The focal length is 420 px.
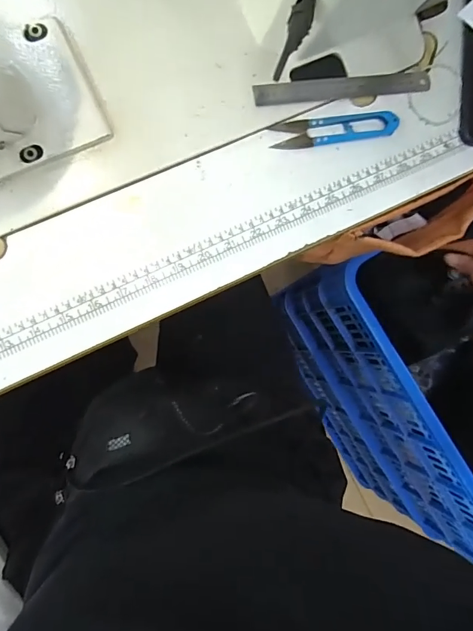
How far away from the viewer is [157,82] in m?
0.352

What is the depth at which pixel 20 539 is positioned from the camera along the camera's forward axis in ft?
1.500

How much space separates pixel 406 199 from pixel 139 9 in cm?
28.5

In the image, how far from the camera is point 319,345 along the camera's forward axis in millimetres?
839

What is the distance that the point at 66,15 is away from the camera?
0.329 meters

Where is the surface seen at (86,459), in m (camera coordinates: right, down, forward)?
(-0.156, 0.149, 0.433)

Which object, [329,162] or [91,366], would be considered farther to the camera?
[91,366]

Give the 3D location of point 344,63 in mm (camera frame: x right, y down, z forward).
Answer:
(98, -229, 385)

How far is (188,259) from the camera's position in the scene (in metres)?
0.359

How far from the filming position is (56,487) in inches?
18.01

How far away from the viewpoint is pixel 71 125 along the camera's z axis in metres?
0.329

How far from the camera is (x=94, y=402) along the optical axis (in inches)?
18.24

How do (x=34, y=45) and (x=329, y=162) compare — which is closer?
(x=34, y=45)

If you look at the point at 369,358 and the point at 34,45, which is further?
the point at 369,358

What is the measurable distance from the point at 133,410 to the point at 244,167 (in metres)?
0.288

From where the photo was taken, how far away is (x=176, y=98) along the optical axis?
0.356m

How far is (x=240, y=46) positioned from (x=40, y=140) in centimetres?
19.0

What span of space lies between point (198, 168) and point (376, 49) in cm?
19.9

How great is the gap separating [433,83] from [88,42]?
0.311 metres

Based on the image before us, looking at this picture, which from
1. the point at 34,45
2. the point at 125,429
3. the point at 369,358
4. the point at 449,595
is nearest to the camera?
the point at 449,595

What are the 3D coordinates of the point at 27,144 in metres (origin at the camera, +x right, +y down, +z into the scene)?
(-0.165, -0.135, 0.323)

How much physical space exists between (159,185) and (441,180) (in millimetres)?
257

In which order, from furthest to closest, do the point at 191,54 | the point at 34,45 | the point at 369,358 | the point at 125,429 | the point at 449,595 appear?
the point at 369,358
the point at 125,429
the point at 191,54
the point at 34,45
the point at 449,595
